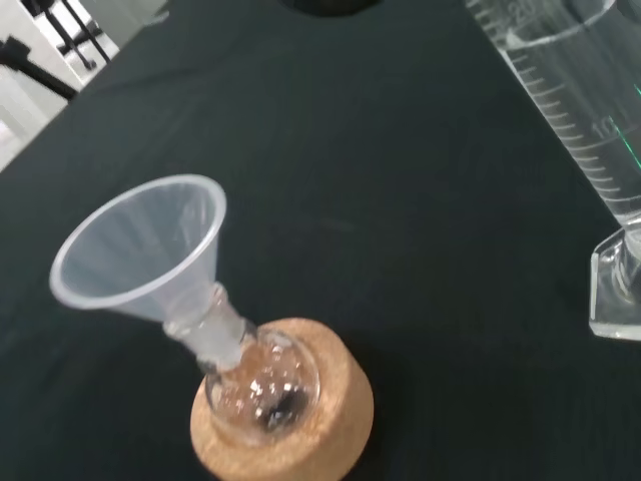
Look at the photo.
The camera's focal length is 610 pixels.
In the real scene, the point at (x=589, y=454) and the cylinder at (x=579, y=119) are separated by 121 mm, point to point.
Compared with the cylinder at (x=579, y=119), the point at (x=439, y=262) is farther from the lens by 126 mm.
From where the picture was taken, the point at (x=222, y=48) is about 668 mm away.
